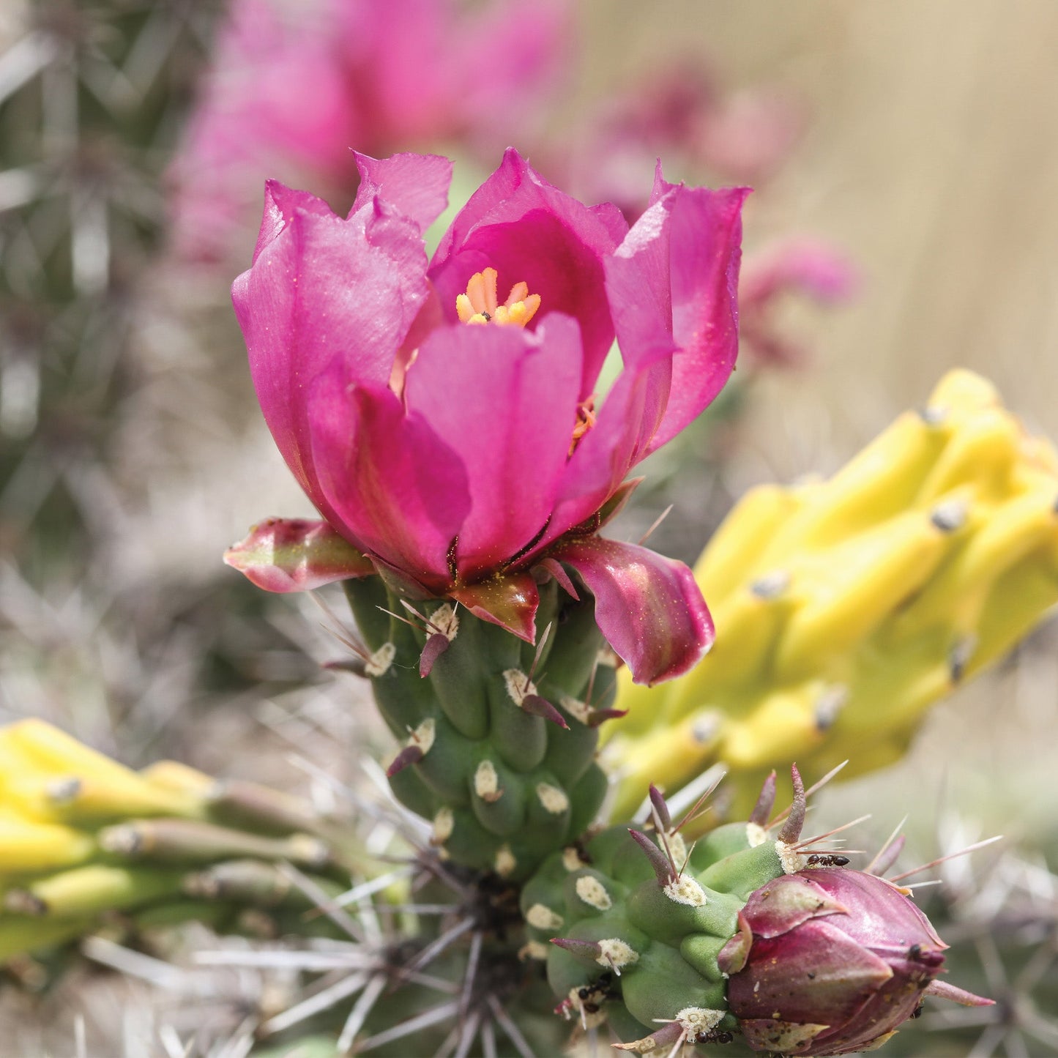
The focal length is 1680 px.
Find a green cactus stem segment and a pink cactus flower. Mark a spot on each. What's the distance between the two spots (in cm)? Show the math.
Green cactus stem segment: at (490, 722), depth ≈ 17.8 cm
Pink cactus flower: at (489, 387), depth ≈ 14.9 cm
Offset across the image ≈ 3.3 cm
Depth offset = 17.8 − 14.9 = 2.9 cm
Distance = √(offset across the image² + depth offset²) = √(3.3² + 2.9²) = 4.4 cm
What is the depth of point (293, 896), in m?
0.22
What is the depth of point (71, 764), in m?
0.22
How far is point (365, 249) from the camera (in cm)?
15.4
